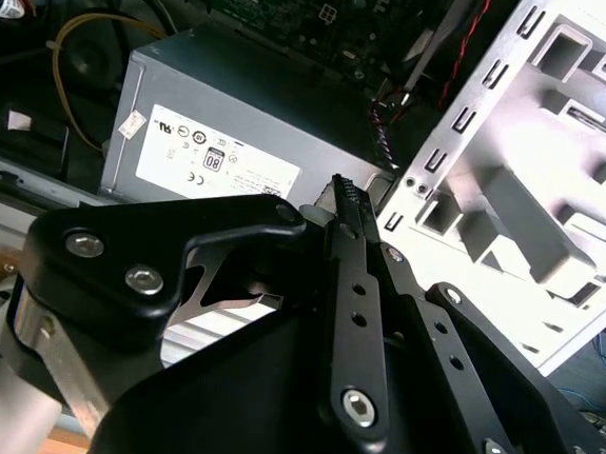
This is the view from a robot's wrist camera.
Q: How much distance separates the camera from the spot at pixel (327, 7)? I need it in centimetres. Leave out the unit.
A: 29.4
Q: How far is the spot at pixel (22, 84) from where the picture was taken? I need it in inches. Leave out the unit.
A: 12.2
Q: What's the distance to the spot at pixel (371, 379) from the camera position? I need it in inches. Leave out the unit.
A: 2.7
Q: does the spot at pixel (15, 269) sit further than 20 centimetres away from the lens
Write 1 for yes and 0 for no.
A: 1
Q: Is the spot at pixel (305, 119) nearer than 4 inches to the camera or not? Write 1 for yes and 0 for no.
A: 0
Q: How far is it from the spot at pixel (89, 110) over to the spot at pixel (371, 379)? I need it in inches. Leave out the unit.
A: 13.9
